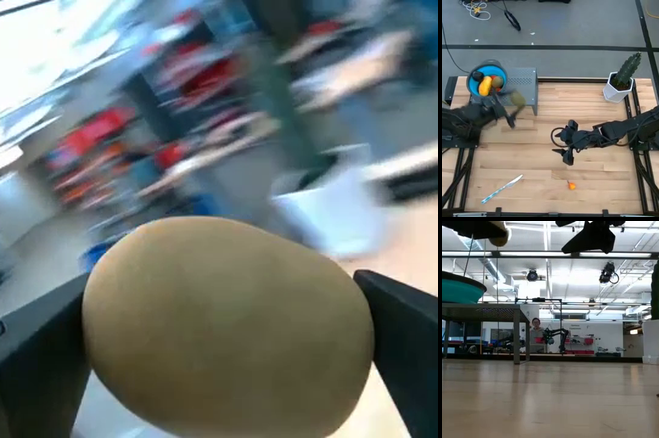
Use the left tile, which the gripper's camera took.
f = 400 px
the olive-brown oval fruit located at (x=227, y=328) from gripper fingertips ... 32 mm.
